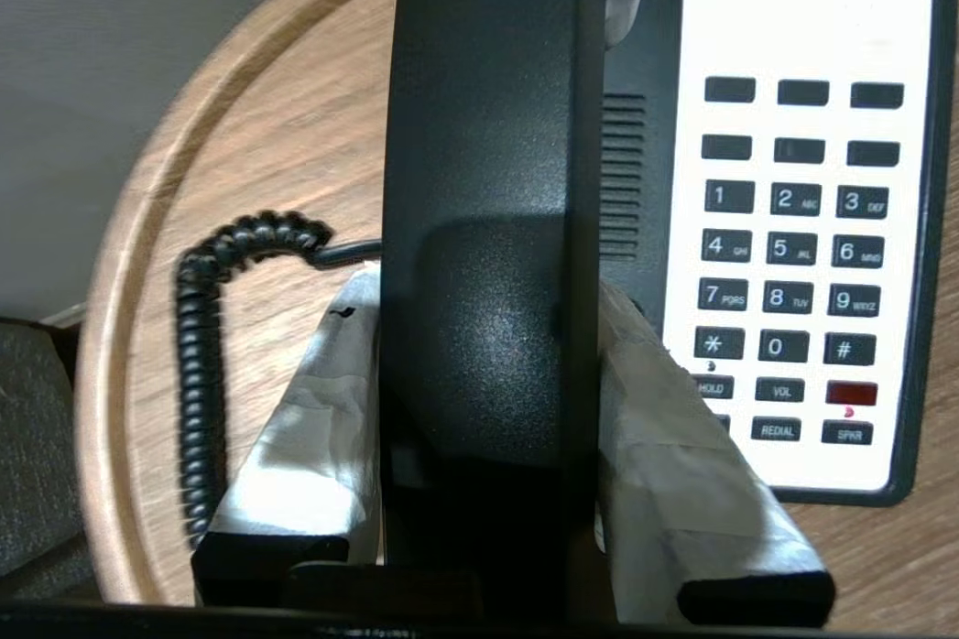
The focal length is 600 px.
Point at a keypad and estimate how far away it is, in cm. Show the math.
Pixel: (791, 248)
Endpoints: (767, 248), (816, 248)
Apparent size = 816 - 767 = 49 px
Real size ~ 1.5 cm
Depth = focal length * real size / apparent size = 600 * 1.5 / 49 = 18.4 cm
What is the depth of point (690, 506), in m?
0.07
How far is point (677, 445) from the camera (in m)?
0.07
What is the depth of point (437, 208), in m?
0.09
